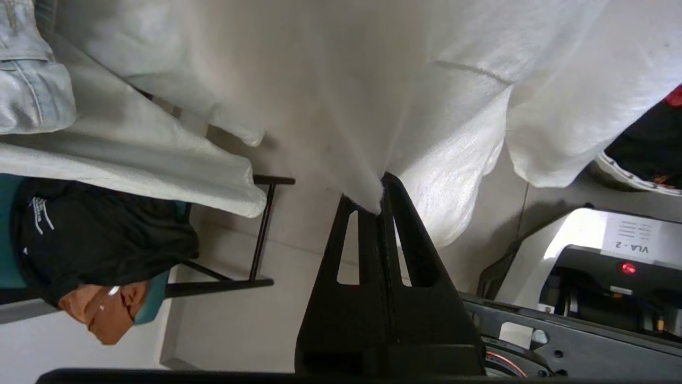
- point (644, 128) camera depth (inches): 28
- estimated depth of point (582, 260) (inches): 32
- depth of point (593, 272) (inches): 32
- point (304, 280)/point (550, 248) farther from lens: point (304, 280)
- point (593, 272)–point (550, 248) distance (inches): 5
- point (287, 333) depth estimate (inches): 49
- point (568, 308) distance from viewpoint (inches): 33
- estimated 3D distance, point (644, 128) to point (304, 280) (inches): 40
